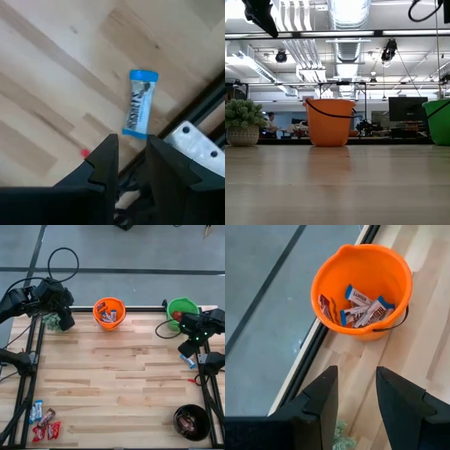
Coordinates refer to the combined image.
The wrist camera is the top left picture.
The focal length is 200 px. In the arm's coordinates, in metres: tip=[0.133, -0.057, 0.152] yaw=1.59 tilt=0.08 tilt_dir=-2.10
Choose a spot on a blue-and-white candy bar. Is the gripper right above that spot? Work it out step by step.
Blue-and-white candy bar: pixel (140, 112)
Where the gripper would land: (134, 88)
Error right in the image ≈ 0.009 m
Error up in the image ≈ -0.030 m
Image right, in the arm's axes = (cos(yaw), sin(yaw)) = (cos(1.59), sin(1.59)) = (-0.019, 1.000)
Image up, in the arm's axes = (-sin(yaw), cos(yaw)) = (-1.000, -0.019)
Move = error right × image right + error up × image up = 0.009 × (-0.019, 1.000) + (-0.030) × (-1.000, -0.019) = (0.030, 0.010) m
New position = tip + move = (0.133, -0.057) + (0.030, 0.010) = (0.163, -0.047) m
Length of the move = √(0.030² + 0.010²) = 0.032 m
Lined up (within 0.02 m)? 0.032 ≥ 0.02, so no
